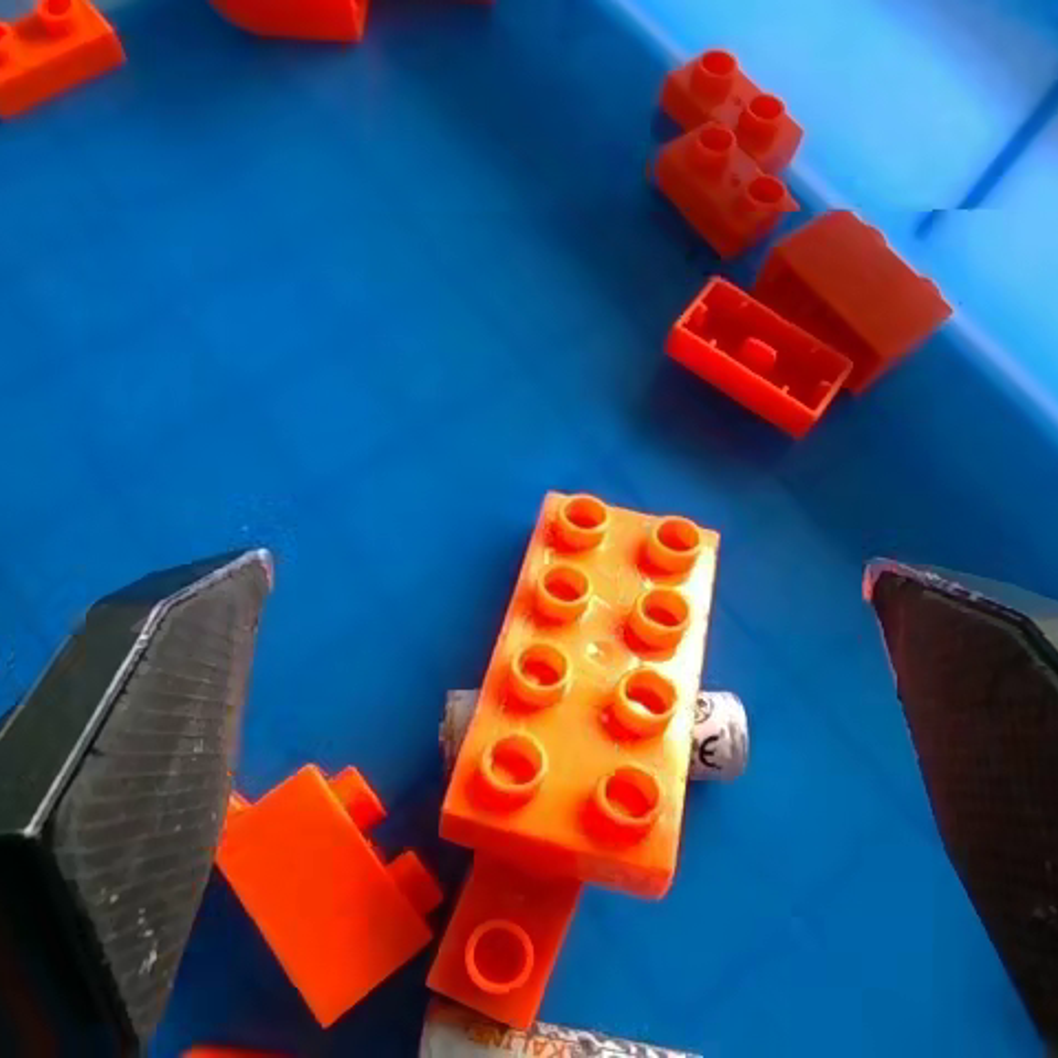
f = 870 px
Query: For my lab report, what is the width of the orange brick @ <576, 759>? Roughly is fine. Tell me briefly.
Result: I'd estimate 3 centimeters.
